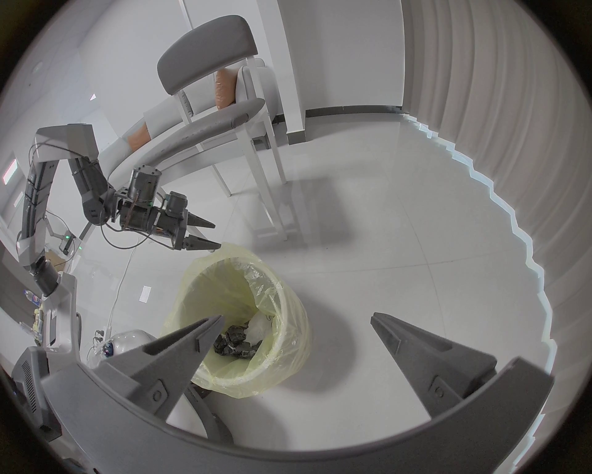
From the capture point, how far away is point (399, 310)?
1.261 feet

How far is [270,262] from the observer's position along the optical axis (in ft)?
1.870

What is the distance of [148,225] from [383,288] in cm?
61.1

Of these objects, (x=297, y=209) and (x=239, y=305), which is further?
(x=297, y=209)

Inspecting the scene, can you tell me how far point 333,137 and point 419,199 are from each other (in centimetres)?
81.8

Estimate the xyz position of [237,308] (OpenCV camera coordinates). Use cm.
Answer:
(-15.2, 18.5, 38.4)

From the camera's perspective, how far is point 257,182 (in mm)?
404

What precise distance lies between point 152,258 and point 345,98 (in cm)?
216.7

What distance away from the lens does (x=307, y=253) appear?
1.831 feet

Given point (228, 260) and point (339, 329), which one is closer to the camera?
point (228, 260)

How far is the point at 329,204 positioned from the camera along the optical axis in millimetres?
680

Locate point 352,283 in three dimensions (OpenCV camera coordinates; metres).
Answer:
(0.174, 0.141, 0.465)

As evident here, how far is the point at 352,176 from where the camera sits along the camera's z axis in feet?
2.523

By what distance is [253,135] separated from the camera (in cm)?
105.2

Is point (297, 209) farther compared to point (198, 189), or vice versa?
point (198, 189)

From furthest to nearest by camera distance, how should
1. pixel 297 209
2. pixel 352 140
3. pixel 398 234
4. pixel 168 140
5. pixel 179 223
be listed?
pixel 352 140, pixel 297 209, pixel 398 234, pixel 168 140, pixel 179 223

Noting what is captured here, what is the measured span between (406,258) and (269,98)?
1.593 meters

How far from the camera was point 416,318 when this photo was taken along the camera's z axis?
1.178 feet

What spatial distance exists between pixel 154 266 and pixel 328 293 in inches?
35.11

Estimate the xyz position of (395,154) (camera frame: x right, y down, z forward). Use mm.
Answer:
(632, -527, 846)

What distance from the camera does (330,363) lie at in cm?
34.9

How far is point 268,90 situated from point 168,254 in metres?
1.520

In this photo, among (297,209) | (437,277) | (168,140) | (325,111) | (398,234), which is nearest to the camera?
(168,140)
